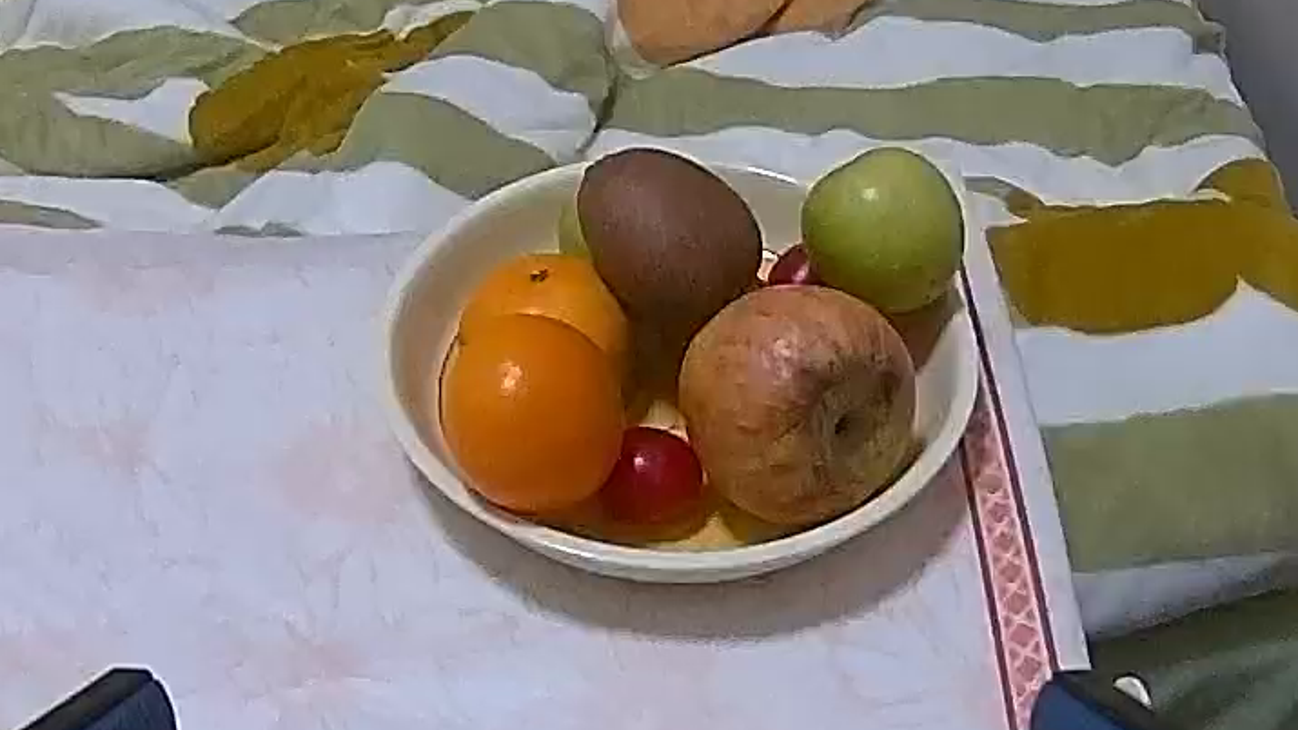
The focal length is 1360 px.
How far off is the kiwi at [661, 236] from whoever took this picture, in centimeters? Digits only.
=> 43.0
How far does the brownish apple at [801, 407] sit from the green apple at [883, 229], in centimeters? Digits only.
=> 8.8
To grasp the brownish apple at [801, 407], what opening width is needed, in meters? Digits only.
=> 0.070
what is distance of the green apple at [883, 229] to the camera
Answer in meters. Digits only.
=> 0.437
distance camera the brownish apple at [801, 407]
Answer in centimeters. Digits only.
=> 38.1
